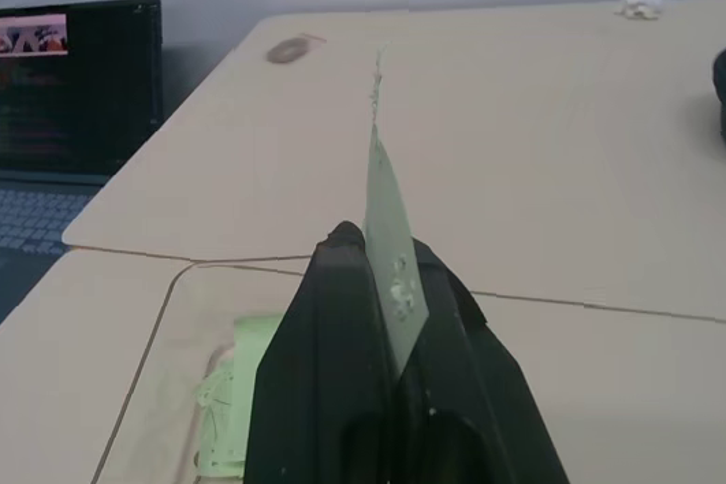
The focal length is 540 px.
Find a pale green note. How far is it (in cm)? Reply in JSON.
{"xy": [256, 330], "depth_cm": 24.5}
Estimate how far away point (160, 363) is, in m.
0.257
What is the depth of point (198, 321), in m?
0.272
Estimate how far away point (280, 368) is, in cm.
6.4
